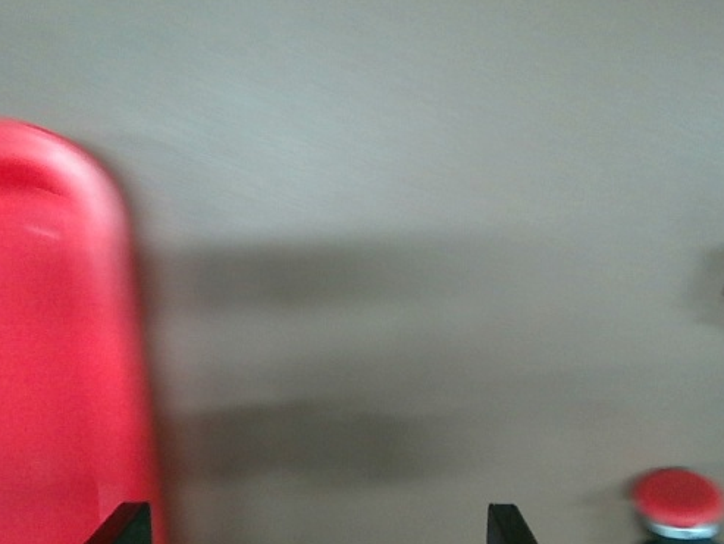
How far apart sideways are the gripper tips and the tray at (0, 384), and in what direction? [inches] 5.5 inches left
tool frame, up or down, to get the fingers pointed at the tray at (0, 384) up
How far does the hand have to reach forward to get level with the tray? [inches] 3.0 inches
